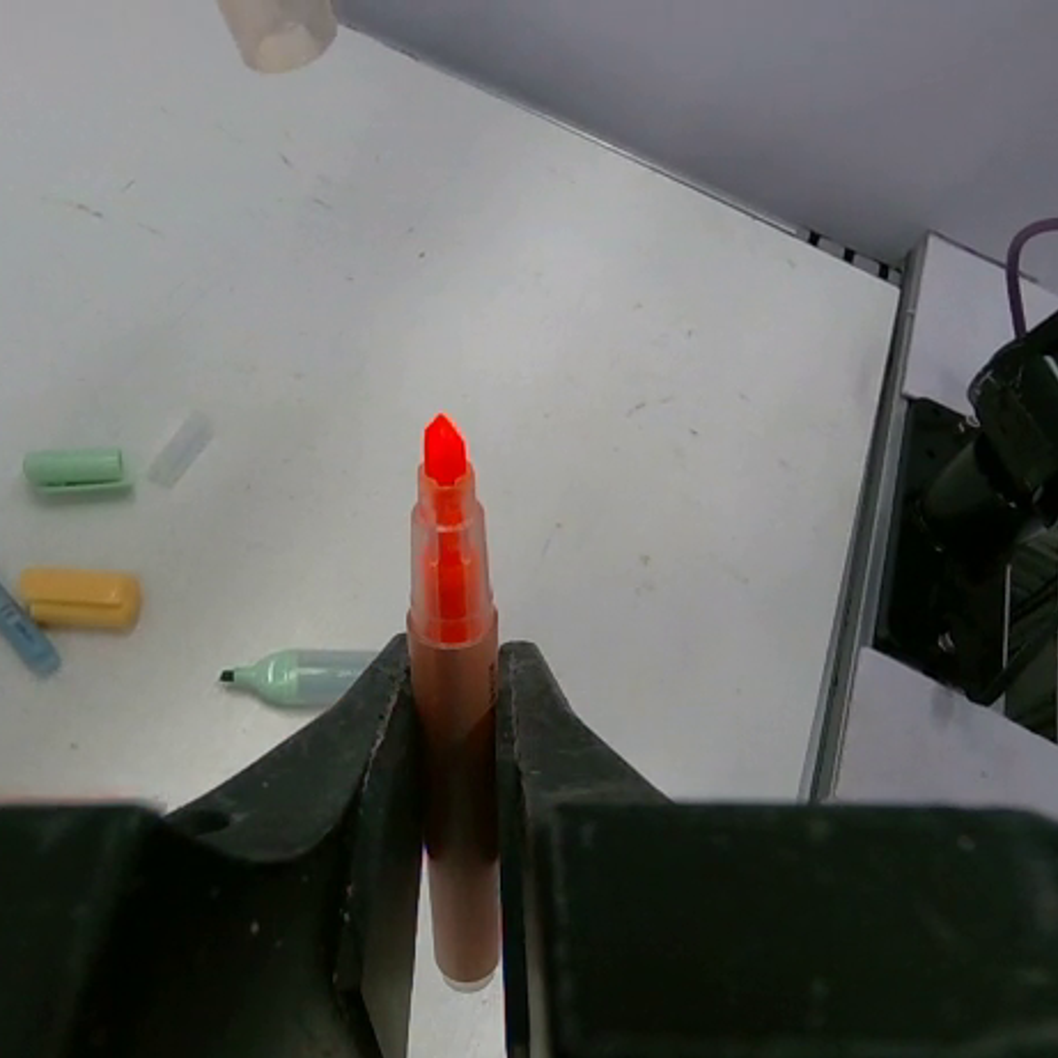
Prompt: What depth does the camera see the yellow eraser at?
[a] 14.5 inches [b] 8.2 inches [c] 4.6 inches [d] 2.6 inches
Response: [a]

Prompt: how wide the orange marker seen at (x=453, y=609) is?
Response: 0.4 inches

Prompt: quick check: the teal marker seen at (x=290, y=678) or the orange marker seen at (x=453, y=609) closer to cam?
[a] the orange marker [b] the teal marker
Response: [a]

Prompt: Judging by the image, how wide do you think the yellow eraser is?
[a] 0.9 inches [b] 2.0 inches [c] 4.3 inches
Response: [a]

Prompt: Estimate, in the real 3D scene, the distance from the blue pen seen at (x=8, y=618) to the orange marker seen at (x=453, y=609).
[a] 12.7 inches [b] 6.4 inches [c] 25.3 inches
Response: [a]

Prompt: what is distance of the blue pen to the camera
[a] 7.8 inches [b] 2.3 inches [c] 4.2 inches [d] 14.3 inches
Response: [d]

